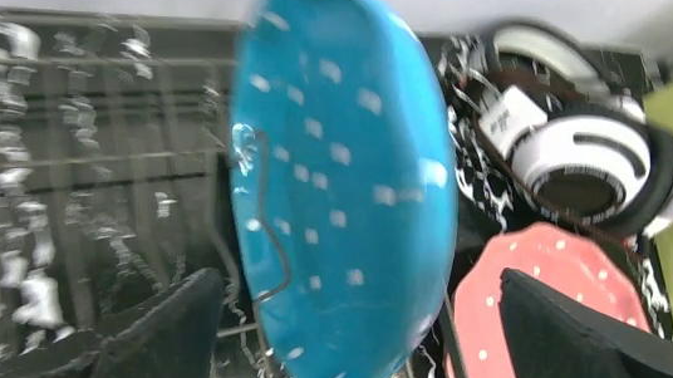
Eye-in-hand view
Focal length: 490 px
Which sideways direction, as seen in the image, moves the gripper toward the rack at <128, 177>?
left
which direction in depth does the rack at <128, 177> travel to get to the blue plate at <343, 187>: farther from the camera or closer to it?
closer
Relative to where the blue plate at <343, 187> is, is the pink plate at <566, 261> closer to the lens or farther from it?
farther
